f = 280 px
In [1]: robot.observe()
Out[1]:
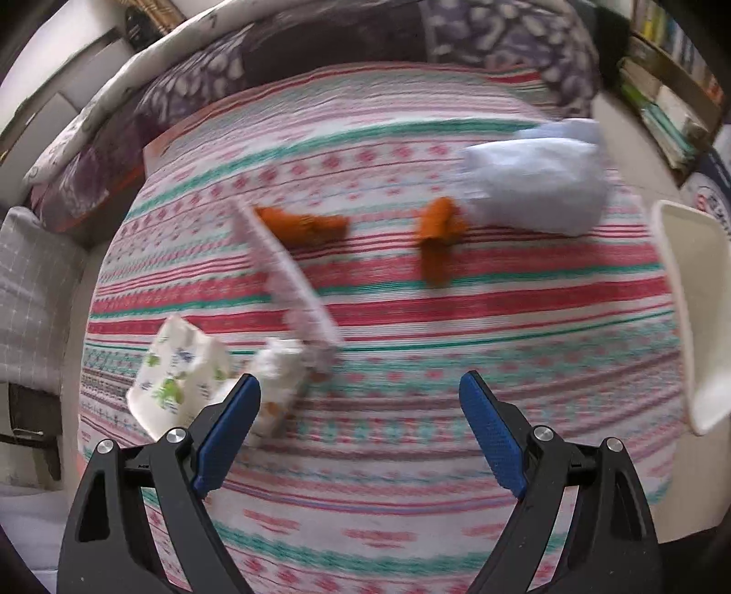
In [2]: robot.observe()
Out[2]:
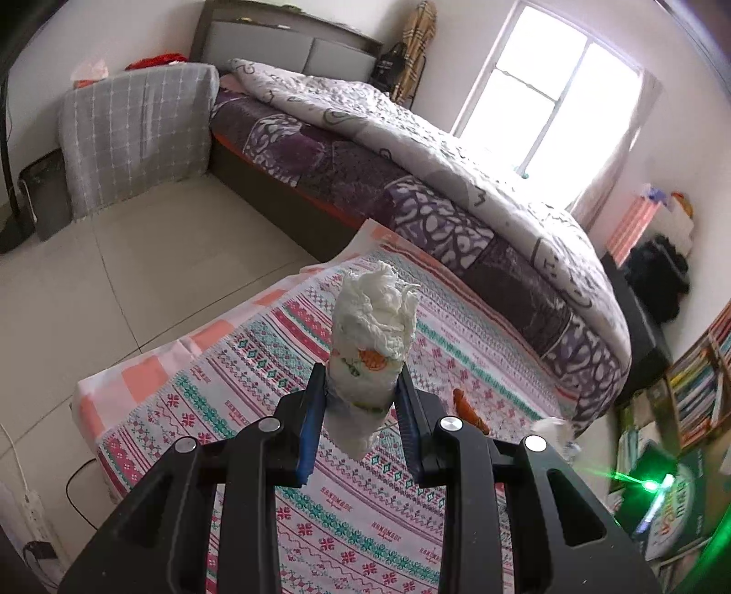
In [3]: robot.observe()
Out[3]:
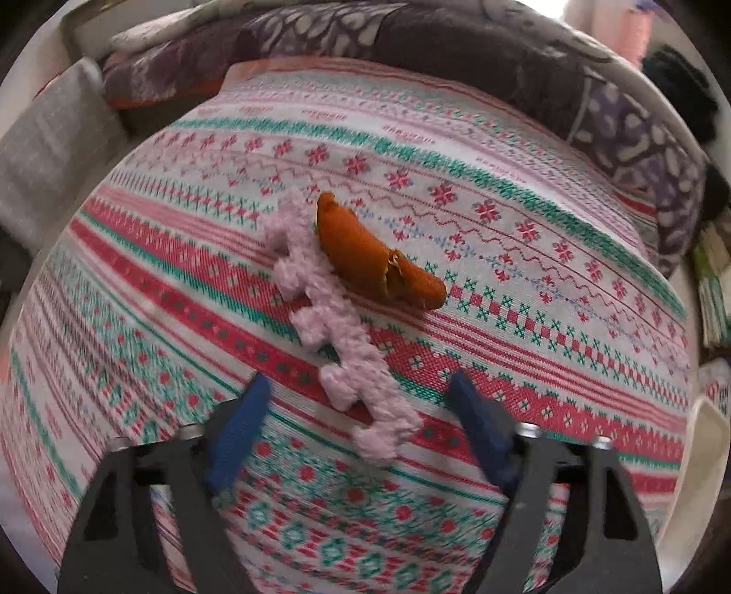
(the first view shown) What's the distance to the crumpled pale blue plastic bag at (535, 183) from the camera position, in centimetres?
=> 11.8 cm from the camera.
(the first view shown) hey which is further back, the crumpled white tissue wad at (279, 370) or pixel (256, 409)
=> I think the crumpled white tissue wad at (279, 370).
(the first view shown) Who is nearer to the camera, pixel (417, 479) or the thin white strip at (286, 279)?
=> Pixel (417, 479) is closer.
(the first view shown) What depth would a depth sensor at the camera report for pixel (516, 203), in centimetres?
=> 12.8 cm.
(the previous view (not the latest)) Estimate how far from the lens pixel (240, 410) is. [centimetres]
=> Roughly 27.6 cm from the viewpoint.
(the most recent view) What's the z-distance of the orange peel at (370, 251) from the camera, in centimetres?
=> Maybe 12.0 cm.
